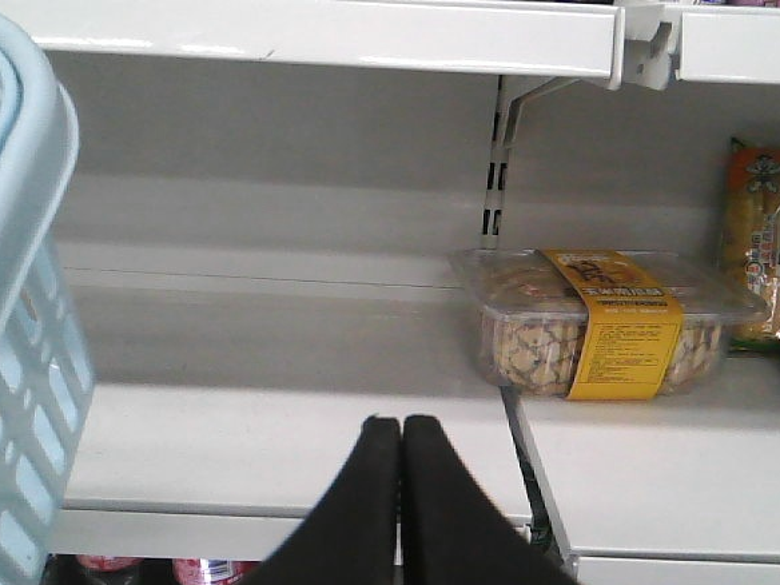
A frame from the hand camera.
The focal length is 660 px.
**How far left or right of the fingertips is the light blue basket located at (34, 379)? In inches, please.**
left by 4.7

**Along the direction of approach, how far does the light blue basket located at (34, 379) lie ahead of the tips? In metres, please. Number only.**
0.088

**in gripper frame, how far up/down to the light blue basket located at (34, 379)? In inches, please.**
down by 1.1

